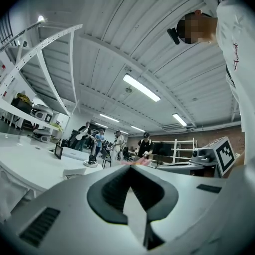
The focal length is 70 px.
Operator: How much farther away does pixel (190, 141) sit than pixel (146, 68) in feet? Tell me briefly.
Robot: It's 5.3 feet deeper.
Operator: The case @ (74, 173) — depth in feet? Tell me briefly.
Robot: The depth is 1.2 feet.
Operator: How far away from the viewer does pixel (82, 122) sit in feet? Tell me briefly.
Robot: I'd say 15.7 feet.
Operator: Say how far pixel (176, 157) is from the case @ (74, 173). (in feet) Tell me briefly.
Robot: About 15.2 feet, straight-line.
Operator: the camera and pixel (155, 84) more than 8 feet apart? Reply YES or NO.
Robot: NO
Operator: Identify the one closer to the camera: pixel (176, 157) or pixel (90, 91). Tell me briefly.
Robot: The nearer one is pixel (90, 91).
